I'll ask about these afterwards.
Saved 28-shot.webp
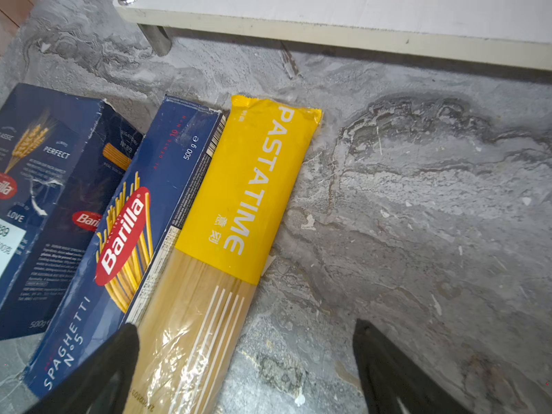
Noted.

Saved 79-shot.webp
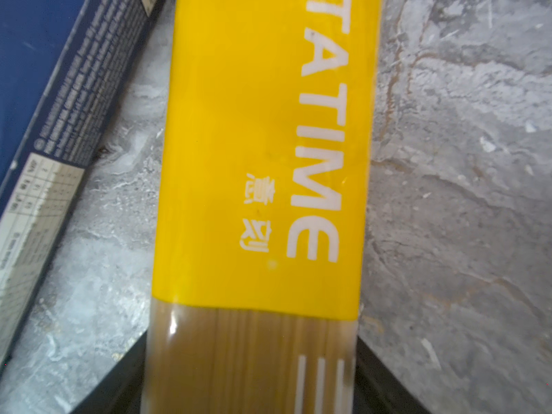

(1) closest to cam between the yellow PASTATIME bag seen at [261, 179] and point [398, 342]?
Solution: yellow PASTATIME bag seen at [261, 179]
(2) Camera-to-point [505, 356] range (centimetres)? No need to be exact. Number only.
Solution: 11
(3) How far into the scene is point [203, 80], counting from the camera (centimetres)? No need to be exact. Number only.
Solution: 7
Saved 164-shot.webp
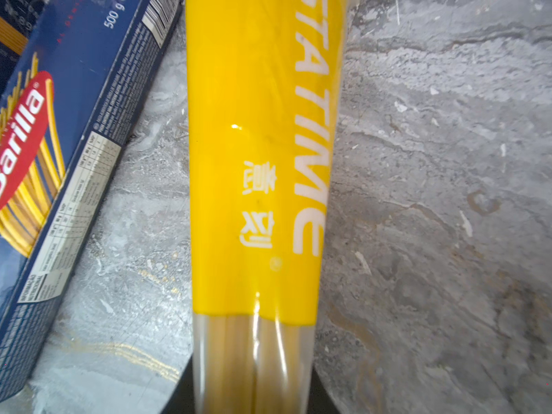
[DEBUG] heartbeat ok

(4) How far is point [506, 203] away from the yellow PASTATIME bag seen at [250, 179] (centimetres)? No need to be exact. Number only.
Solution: 14
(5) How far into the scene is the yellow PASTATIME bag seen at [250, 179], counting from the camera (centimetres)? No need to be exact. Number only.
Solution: 7
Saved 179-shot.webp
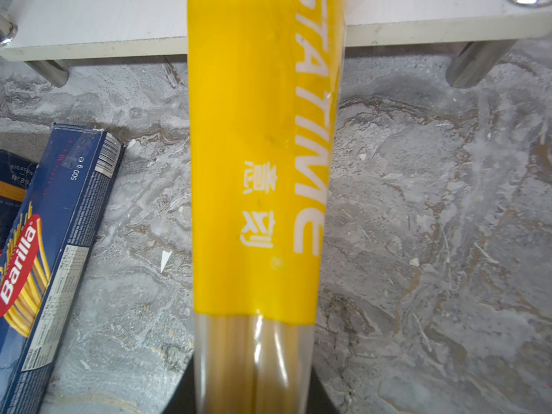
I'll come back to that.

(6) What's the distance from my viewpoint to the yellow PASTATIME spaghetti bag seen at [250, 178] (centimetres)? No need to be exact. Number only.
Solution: 8
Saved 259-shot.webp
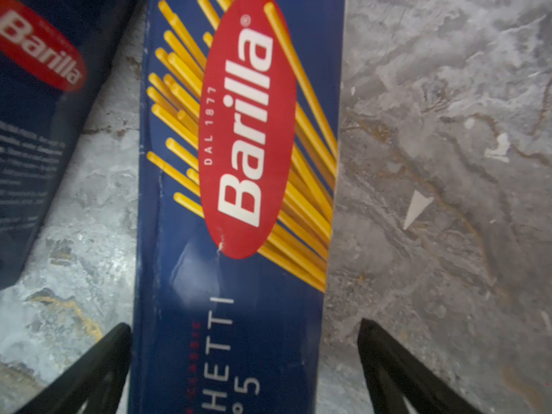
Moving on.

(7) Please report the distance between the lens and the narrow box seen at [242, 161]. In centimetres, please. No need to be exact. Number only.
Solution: 7
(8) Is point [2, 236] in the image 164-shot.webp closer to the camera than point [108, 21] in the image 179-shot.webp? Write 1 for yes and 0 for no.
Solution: 1
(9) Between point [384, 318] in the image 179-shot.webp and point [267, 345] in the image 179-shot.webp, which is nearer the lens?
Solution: point [267, 345] in the image 179-shot.webp
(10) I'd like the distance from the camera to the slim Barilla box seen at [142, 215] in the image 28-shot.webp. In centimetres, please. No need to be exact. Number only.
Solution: 19
